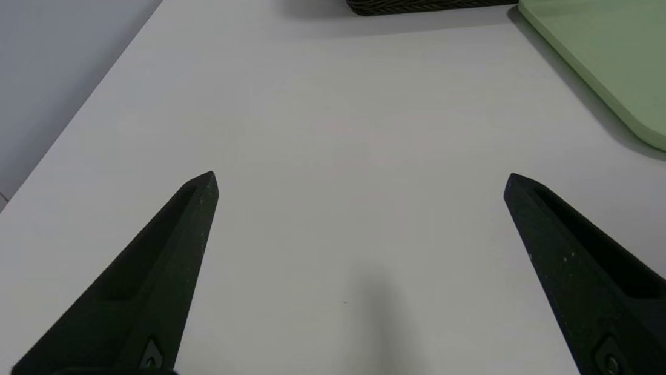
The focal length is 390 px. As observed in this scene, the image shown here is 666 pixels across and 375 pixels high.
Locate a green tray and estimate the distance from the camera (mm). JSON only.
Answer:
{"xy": [639, 52], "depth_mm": 333}

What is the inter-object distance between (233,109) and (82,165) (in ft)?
0.40

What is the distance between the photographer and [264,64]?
1.255 ft

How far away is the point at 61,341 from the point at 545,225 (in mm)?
107

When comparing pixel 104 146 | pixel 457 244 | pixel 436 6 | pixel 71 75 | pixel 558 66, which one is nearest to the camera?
pixel 457 244

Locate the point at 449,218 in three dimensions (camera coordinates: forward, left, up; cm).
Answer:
(22.7, -6.8, -1.8)

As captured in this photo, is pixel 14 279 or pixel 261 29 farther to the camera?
pixel 261 29

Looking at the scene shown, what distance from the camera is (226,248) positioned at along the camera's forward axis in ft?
0.74

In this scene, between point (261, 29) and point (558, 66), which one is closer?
point (558, 66)

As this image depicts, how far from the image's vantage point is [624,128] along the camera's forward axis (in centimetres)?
26.9

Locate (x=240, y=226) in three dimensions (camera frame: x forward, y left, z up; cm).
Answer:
(23.7, 5.6, -2.4)

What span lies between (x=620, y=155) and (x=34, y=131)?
0.45m

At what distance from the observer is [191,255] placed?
0.10m

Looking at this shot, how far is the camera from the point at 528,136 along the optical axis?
272 millimetres

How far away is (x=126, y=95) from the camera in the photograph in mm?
365

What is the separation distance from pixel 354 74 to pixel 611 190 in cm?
21.7

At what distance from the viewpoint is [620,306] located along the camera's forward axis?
0.242ft

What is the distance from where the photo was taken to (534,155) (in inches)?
10.16
